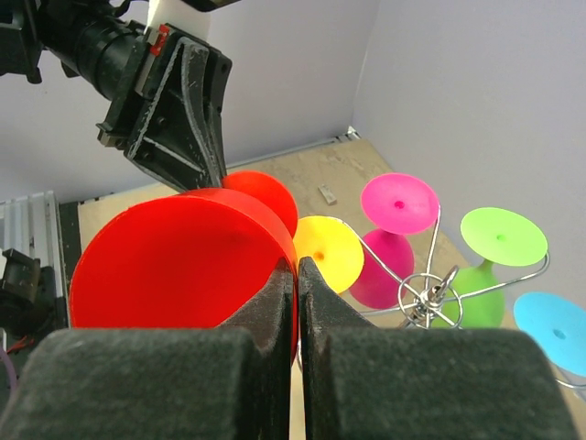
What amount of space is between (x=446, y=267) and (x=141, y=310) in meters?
0.682

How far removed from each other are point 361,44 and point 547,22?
0.411 metres

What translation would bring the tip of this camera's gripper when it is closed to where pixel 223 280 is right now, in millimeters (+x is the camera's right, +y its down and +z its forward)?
(-31, 8, 5)

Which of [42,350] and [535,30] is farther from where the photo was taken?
[535,30]

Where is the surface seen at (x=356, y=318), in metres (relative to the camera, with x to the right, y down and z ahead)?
(0.014, 0.022, 0.086)

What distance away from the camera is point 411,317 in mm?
307

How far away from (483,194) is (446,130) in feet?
0.479

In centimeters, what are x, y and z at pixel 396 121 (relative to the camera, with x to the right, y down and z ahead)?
(22.5, -24.0, 83.2)

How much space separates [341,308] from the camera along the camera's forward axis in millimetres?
92

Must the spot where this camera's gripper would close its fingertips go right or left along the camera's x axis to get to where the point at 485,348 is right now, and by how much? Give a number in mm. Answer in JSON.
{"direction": "right", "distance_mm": 18}

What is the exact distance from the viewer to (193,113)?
0.258 meters

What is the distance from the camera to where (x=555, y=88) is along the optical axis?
50.5 centimetres

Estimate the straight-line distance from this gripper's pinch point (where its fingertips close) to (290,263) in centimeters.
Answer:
2.0

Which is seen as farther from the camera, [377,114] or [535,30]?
[377,114]

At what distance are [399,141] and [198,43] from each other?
26.26 inches

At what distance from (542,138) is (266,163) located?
22.00 inches

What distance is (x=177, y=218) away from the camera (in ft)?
0.451

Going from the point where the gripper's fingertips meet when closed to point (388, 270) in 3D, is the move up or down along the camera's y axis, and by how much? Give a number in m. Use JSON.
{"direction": "down", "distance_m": 0.026}

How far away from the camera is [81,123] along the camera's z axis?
2.207 feet

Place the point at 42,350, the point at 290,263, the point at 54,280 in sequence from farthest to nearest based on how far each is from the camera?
the point at 54,280, the point at 290,263, the point at 42,350

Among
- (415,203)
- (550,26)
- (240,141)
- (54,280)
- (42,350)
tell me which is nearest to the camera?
(42,350)

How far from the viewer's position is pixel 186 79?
0.246 metres

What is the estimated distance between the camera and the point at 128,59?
0.799ft

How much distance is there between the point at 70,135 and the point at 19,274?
30.7cm

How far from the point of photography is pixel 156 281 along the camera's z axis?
0.478 feet

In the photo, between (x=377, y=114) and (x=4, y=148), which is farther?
(x=377, y=114)

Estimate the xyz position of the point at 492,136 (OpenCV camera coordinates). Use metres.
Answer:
(0.334, -0.153, 0.616)
